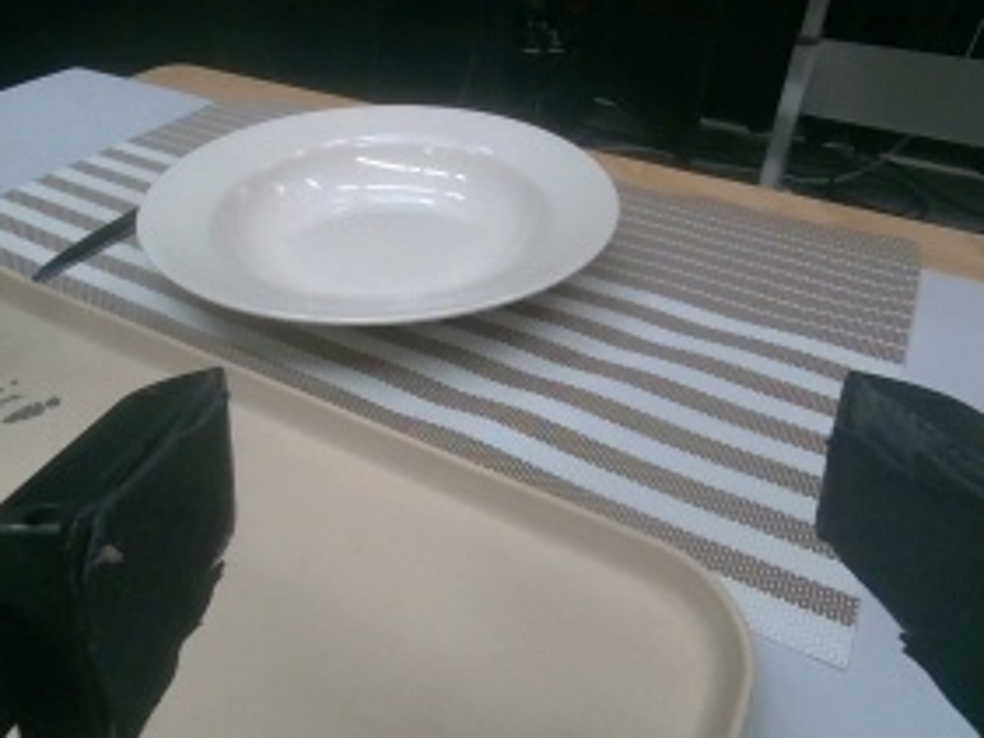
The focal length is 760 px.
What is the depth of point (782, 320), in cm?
32.8
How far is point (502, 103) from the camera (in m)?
1.686
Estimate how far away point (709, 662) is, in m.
0.199
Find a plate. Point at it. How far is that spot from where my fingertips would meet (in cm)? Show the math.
Where the fingertips would meet: at (510, 418), depth ≈ 11.2 cm
Plate: at (376, 208), depth ≈ 39.3 cm
Forward = object depth - fingertip depth = 39.3 - 11.2 = 28.1 cm
Right of the fingertips ≈ -4.7 cm
Down from the fingertips ≈ -9.2 cm
Distance = sqrt(forward^2 + right^2 + down^2) = sqrt(28.1^2 + (-4.7)^2 + (-9.2)^2) = 29.9 cm
